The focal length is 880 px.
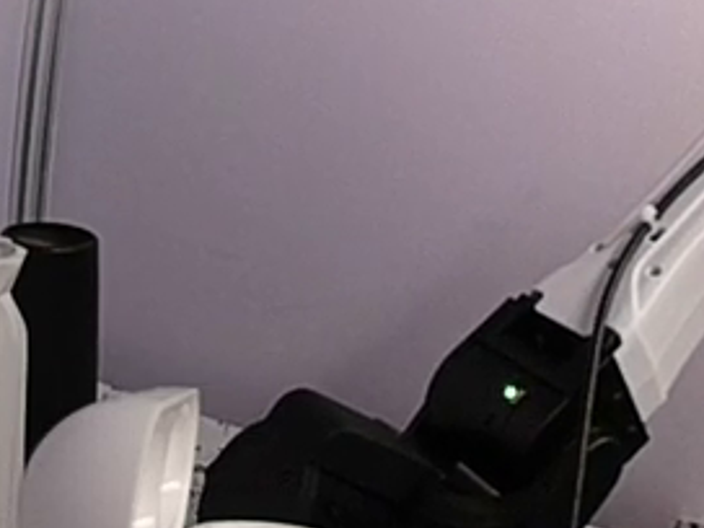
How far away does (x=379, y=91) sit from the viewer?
0.80m

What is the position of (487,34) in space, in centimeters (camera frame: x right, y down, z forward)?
(12.2, -20.2, 76.1)

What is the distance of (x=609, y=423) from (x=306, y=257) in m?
0.54

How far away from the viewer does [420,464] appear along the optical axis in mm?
321

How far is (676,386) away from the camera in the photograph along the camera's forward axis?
30.52 inches

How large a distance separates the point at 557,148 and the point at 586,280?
16.62 inches

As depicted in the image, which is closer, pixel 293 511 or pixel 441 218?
pixel 293 511

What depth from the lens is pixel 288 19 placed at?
809 millimetres

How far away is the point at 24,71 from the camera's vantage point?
0.88 metres

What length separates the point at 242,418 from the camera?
0.90m

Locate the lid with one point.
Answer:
(115, 511)

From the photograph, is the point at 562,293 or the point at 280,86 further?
the point at 280,86

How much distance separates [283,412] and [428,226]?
50.4 cm

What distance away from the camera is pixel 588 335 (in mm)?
341

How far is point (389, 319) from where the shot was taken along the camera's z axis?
0.84m

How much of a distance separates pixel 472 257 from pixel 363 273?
0.345 feet

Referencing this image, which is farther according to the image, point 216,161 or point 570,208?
point 216,161

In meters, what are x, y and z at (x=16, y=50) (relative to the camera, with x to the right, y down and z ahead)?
(-0.346, -0.225, 0.856)
